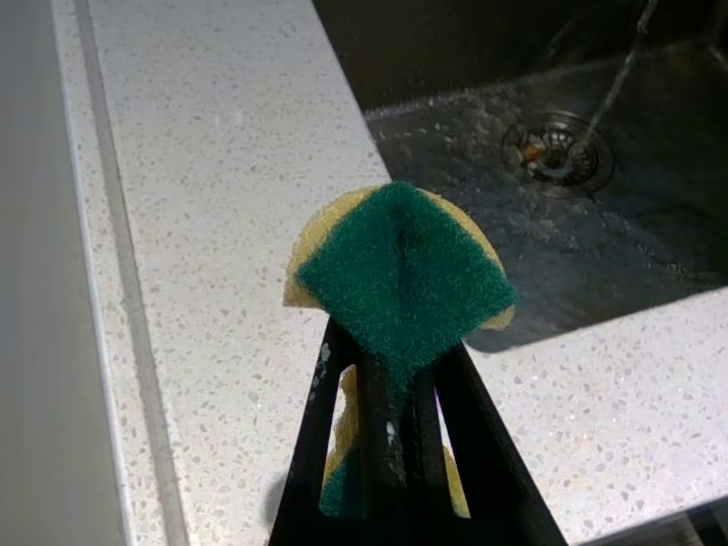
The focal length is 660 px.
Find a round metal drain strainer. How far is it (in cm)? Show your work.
Position in the image: (561, 159)
Edge pixels: (520, 124), (602, 184)
Apparent span = √((602 − 520)² + (184 − 124)²) = 102 px
Physical span ≈ 11.0 cm
Distance = focal length × physical span ÷ apparent span = 660 × 11.0 ÷ 102 = 71.2 cm
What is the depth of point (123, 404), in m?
0.31
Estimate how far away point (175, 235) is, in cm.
37.4
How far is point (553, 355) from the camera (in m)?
0.33
